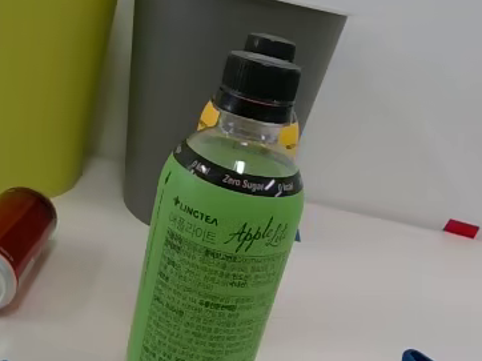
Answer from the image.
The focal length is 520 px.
how wide the black bottle cap @ <256, 87> is in m?
Answer:
0.028m.
